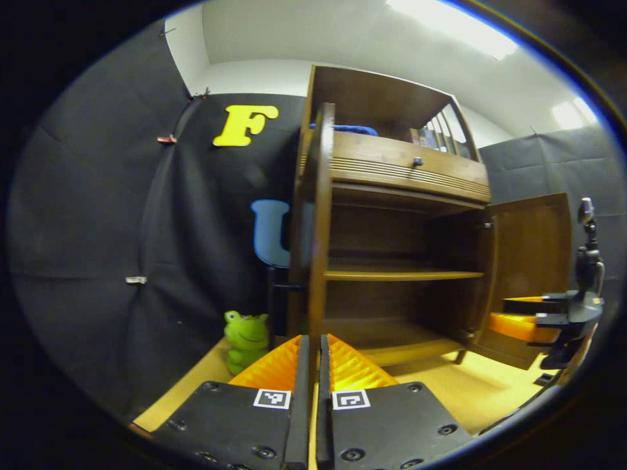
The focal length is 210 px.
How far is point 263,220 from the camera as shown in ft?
2.943

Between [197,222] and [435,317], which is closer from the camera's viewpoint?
[435,317]

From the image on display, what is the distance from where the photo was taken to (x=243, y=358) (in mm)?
467

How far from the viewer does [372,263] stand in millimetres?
719

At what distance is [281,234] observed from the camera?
2.963 ft

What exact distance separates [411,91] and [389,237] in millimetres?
735

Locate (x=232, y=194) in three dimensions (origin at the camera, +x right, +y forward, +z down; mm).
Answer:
(-363, 877, -209)

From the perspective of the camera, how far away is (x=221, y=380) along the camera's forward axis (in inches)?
15.33

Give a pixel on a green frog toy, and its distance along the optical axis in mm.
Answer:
[247,337], 488 mm

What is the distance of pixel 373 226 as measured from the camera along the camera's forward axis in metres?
0.815

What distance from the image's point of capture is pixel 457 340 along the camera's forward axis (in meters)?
0.507

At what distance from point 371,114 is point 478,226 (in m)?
0.746

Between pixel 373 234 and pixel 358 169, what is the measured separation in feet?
1.360

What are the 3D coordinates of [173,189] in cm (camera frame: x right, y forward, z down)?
(-66.2, 80.7, -24.5)

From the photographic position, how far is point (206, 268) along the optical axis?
2.687ft

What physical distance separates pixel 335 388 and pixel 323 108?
0.231m

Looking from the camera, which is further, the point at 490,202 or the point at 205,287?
the point at 205,287
